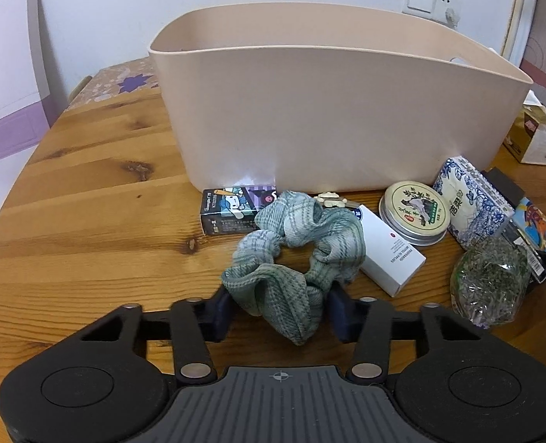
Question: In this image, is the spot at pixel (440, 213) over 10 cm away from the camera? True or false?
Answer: True

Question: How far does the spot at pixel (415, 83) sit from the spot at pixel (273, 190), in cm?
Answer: 11.4 cm

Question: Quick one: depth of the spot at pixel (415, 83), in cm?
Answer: 13.6 cm

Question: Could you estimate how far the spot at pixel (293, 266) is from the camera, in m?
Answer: 0.183 m

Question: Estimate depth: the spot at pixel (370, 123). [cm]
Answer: 16.0 cm

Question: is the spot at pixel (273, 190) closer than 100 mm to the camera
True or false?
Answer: False

